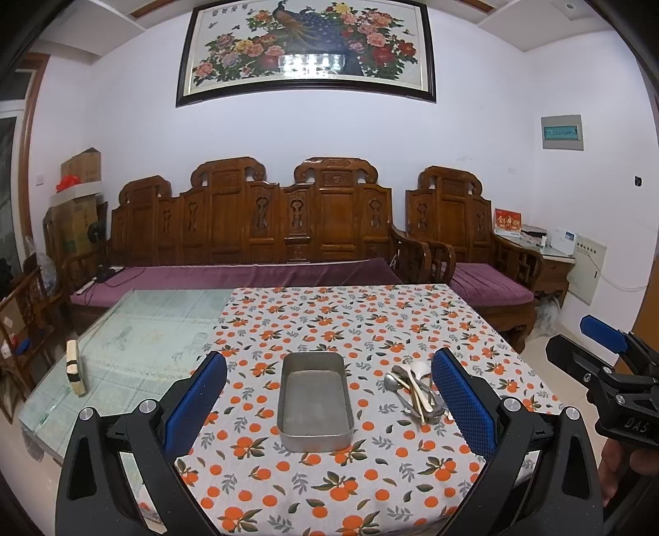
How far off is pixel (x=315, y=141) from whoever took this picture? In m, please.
1.438
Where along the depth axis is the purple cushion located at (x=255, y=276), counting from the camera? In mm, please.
1334
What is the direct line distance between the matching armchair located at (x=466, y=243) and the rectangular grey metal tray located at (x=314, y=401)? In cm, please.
159.4
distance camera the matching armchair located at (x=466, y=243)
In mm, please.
1596
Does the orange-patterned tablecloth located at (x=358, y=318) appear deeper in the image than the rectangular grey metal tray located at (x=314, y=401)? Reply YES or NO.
YES.
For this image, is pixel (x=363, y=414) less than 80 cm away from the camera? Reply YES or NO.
YES.
